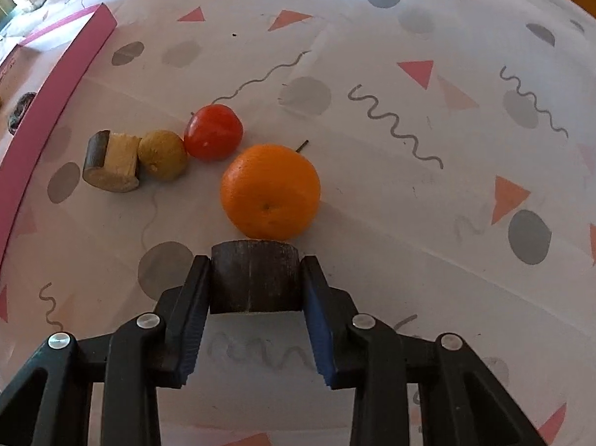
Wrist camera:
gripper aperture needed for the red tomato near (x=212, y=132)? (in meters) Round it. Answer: 0.03 meters.
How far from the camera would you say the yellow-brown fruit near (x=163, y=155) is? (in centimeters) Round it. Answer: 15 centimeters.
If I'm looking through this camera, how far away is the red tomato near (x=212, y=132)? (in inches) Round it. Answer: 6 inches.
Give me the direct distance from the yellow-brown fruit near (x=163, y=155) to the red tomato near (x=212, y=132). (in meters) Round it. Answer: 0.03 meters.
